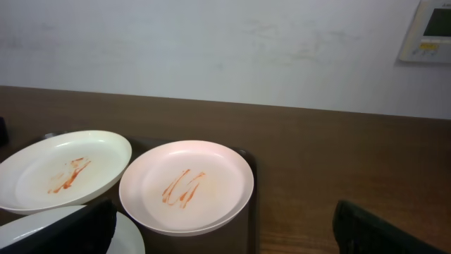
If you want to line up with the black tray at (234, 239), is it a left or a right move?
right
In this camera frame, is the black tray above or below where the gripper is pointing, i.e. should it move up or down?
down
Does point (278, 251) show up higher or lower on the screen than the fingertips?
lower
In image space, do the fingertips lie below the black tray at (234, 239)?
no
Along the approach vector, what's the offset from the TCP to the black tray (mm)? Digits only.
115
